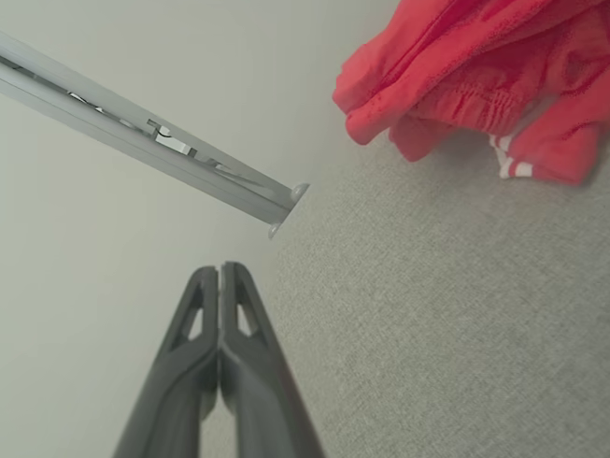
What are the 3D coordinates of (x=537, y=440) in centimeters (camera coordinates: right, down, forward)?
(7.8, 7.2, 17.0)

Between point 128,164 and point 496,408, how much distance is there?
625 millimetres

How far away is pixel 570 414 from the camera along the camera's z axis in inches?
6.53

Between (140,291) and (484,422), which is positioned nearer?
(484,422)

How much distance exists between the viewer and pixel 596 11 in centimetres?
20.3

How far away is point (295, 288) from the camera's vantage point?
36.2cm

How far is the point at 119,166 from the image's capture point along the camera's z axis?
2.223ft

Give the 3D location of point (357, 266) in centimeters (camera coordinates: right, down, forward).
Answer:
(3.2, 2.4, 30.4)

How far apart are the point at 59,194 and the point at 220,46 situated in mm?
338

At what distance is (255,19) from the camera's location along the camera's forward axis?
0.634 m

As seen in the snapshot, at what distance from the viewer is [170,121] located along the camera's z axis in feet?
2.191

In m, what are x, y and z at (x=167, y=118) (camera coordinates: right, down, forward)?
(-0.205, -0.166, 0.666)

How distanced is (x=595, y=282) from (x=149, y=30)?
0.609m

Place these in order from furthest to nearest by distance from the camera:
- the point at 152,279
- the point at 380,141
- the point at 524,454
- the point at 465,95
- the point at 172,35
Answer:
1. the point at 152,279
2. the point at 172,35
3. the point at 380,141
4. the point at 465,95
5. the point at 524,454

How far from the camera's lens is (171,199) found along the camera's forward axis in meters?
0.715

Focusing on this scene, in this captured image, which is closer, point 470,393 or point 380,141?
point 470,393

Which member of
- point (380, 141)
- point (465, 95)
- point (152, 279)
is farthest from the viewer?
point (152, 279)

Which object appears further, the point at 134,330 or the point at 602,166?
the point at 134,330

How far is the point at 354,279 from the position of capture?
298 millimetres

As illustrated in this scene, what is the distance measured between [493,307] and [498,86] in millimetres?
92

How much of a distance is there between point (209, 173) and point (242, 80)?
5.81 inches

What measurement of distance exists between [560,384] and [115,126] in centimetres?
64.2

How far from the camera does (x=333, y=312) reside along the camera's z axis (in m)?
0.299
